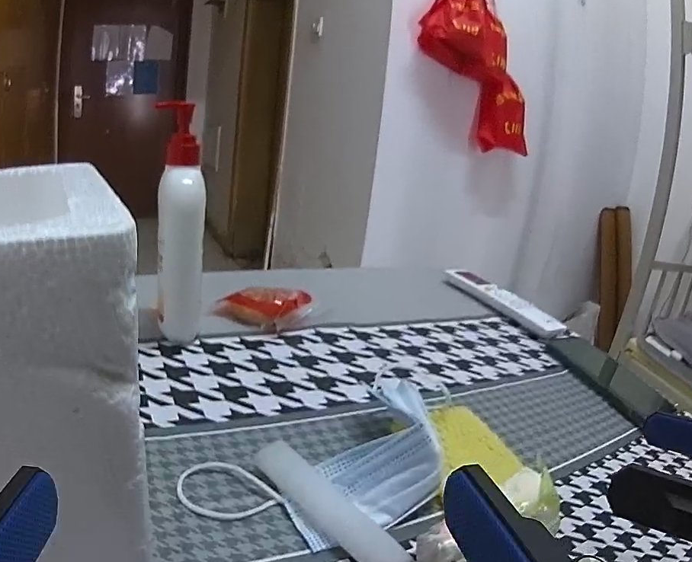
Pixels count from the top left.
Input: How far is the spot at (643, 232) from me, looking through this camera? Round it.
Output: Roughly 211 centimeters.
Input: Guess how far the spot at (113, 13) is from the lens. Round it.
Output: Roughly 292 centimeters.
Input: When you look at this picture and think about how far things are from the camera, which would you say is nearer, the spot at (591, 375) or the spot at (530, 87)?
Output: The spot at (591, 375).
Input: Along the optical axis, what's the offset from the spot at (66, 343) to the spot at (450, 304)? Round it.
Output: Roughly 46 centimeters.
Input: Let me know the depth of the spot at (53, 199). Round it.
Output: Roughly 22 centimeters.
